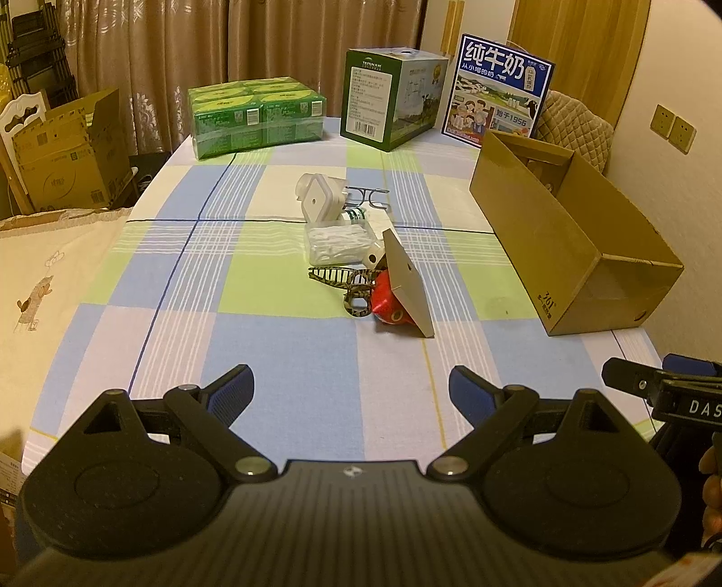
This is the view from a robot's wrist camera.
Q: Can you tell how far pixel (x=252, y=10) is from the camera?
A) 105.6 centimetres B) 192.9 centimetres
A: A) 105.6 centimetres
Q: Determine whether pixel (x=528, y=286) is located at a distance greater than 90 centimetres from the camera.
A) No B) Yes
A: A) No
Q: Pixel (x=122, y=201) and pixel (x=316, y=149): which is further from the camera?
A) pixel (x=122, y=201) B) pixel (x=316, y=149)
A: A) pixel (x=122, y=201)
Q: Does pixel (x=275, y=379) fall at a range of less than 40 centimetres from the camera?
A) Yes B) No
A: A) Yes
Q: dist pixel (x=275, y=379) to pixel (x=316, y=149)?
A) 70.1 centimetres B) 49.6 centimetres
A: B) 49.6 centimetres
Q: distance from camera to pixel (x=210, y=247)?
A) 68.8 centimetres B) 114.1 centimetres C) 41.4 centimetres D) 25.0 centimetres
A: C) 41.4 centimetres
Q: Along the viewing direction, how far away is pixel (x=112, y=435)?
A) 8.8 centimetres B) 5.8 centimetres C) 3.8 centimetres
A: B) 5.8 centimetres
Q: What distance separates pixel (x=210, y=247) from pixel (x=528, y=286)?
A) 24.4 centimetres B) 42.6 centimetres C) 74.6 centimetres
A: B) 42.6 centimetres
